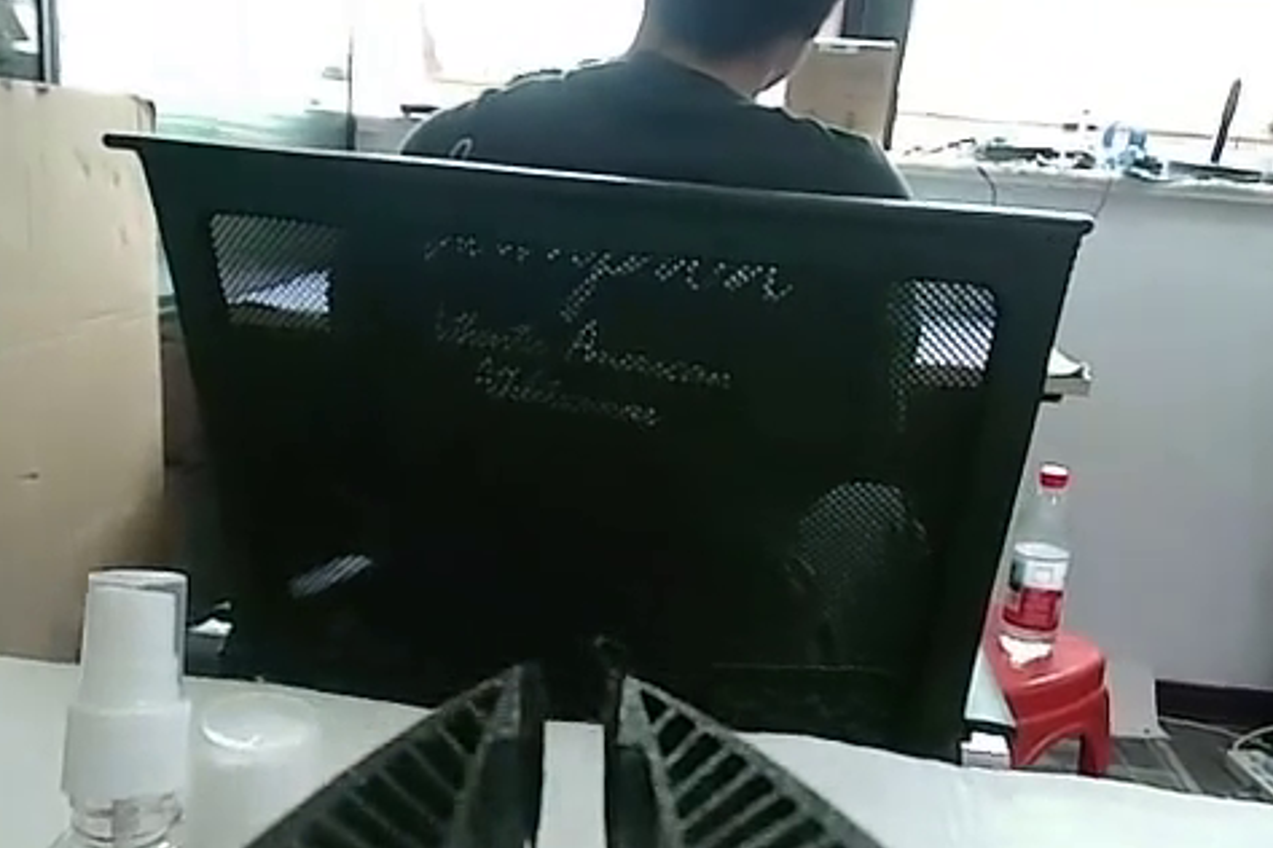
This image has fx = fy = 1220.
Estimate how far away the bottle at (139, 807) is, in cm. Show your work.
Physical size ≈ 2.1 cm
Edges: (65, 791), (180, 816)
Size in the image = √((180 − 65)² + (816 − 791)²) = 118 px
Depth = focal length × physical size / size in the image = 1220 × 2.1 / 118 = 21.7 cm
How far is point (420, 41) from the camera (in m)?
2.324
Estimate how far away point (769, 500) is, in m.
0.629
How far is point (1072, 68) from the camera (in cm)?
219.0
